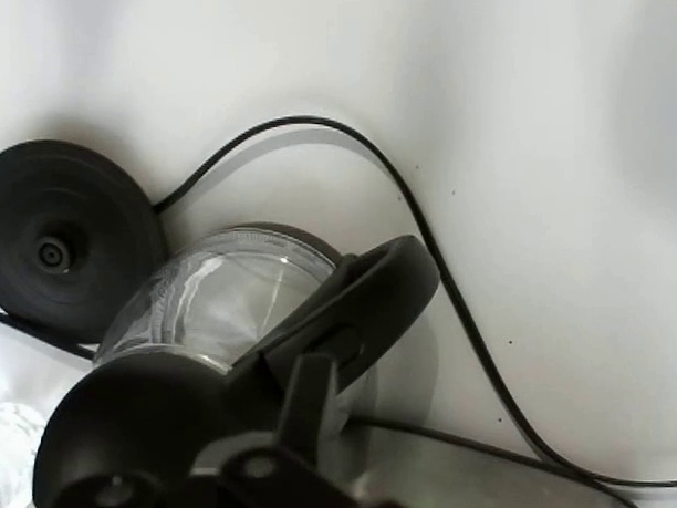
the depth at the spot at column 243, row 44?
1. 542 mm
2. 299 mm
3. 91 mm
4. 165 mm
1. 542 mm
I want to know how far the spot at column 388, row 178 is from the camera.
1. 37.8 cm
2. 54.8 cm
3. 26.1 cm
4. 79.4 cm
2. 54.8 cm
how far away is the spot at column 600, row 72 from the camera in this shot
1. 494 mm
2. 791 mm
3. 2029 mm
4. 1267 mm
1. 494 mm
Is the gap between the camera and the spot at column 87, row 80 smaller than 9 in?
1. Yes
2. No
2. No
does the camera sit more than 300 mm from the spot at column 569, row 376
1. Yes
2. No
1. Yes
